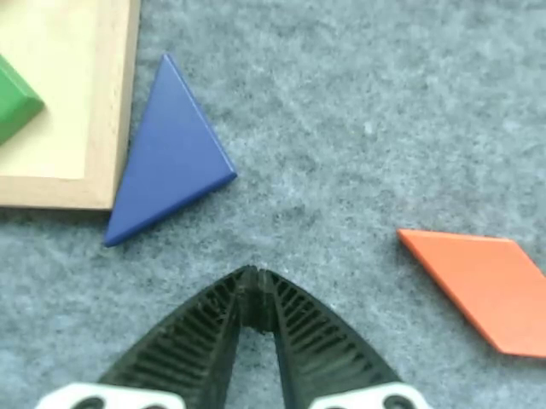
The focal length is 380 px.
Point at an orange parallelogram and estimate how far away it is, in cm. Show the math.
Location: (482, 285)
Endpoints: (456, 306), (522, 250)
Apparent span = √((522 - 456)² + (306 - 250)²) = 87 px
True span ≈ 2.7 cm
Distance = focal length × true span / apparent span = 380 × 2.7 / 87 = 11.8 cm
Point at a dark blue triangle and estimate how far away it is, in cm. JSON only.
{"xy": [166, 157], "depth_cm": 12.3}
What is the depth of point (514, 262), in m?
0.122
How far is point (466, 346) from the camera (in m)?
0.128
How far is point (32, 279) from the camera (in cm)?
12.7
